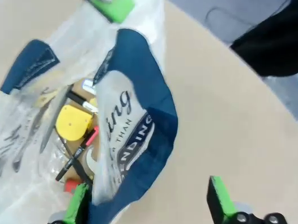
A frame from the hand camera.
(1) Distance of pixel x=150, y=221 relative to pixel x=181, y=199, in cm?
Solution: About 8.5 cm.
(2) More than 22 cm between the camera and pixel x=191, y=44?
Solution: Yes.
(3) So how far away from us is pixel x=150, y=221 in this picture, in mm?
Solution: About 408 mm.
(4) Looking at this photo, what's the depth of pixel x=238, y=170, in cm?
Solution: About 43.4 cm.
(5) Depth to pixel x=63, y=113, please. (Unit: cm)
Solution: About 34.3 cm.
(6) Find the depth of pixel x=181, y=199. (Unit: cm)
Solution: About 41.7 cm.
